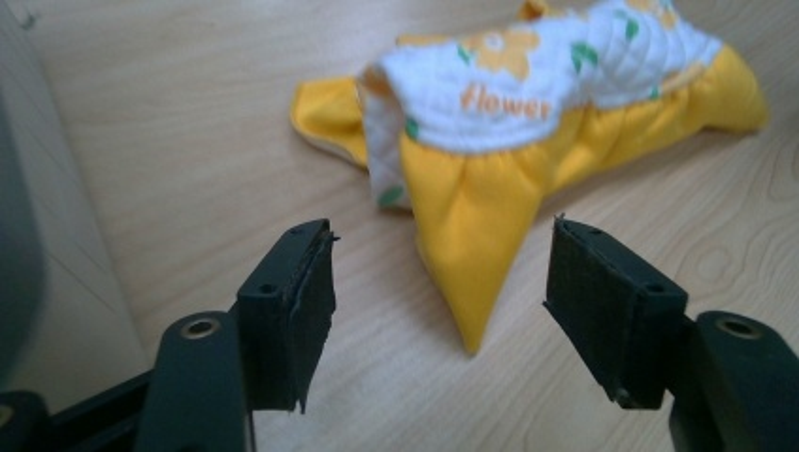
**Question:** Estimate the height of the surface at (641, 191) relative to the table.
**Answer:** 0.0 cm

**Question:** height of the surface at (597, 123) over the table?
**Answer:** 4.0 cm

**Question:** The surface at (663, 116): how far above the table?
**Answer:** 3.6 cm

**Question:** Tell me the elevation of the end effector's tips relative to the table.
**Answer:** 5.6 cm

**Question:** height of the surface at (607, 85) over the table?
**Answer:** 5.5 cm

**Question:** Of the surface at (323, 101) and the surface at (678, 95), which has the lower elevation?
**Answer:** The surface at (323, 101)

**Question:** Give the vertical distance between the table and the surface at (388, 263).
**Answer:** 0.0 cm

